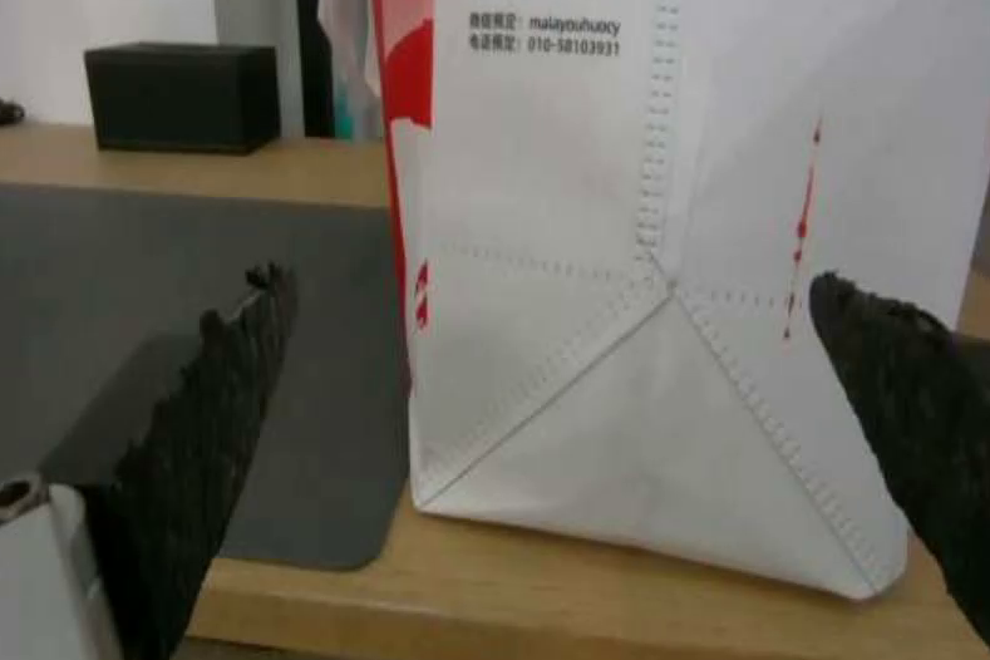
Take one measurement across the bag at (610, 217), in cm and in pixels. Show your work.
Real size ≈ 21.0 cm
Opposite edges: (399, 217), (976, 217)
Apparent size = 976 − 399 = 577 px
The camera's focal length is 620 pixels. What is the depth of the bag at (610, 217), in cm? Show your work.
Depth = focal length × real size ÷ apparent size = 620 × 21.0 ÷ 577 = 22.6 cm
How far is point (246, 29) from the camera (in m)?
0.926
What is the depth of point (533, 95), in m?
0.221
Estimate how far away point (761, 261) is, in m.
0.213
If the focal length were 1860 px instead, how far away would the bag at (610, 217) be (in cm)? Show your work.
Depth = focal length × real size ÷ apparent size = 1860 × 21.0 ÷ 577 = 67.7 cm
